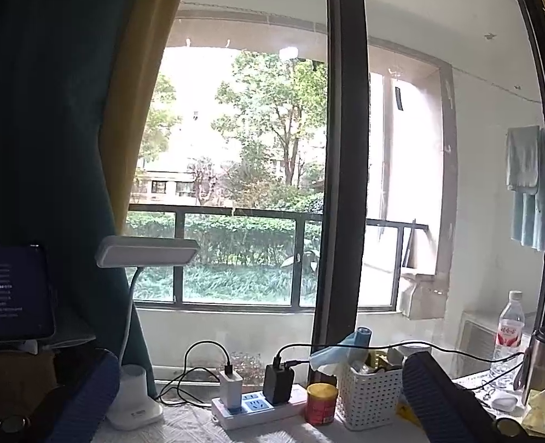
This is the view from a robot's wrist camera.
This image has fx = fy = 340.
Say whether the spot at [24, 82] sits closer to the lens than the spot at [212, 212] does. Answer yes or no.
Yes
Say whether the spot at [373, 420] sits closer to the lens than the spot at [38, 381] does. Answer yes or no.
No
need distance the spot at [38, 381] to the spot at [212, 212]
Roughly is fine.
Roughly 46 centimeters
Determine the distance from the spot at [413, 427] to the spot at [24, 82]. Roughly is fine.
Roughly 87 centimeters
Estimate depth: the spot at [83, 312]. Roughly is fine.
Roughly 46 centimeters
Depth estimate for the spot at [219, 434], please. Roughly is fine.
Roughly 45 centimeters
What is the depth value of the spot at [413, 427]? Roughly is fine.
Roughly 47 centimeters
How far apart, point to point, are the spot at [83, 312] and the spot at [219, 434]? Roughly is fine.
Roughly 29 centimeters
